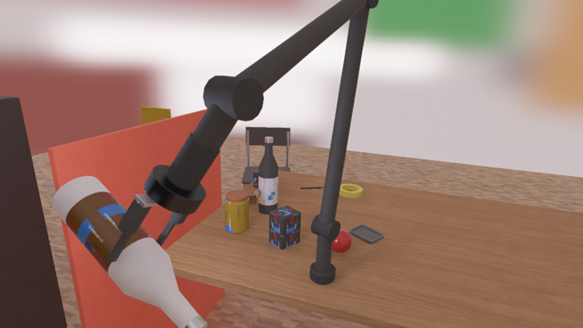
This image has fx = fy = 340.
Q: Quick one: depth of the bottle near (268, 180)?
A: The depth is 1296 millimeters.
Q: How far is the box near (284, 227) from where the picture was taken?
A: It's roughly 1082 millimeters from the lens.
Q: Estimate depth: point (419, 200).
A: 1519 millimeters or so.
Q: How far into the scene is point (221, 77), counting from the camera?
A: The camera is 447 millimeters from point (221, 77).
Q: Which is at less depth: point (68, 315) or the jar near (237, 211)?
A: Going with the jar near (237, 211).
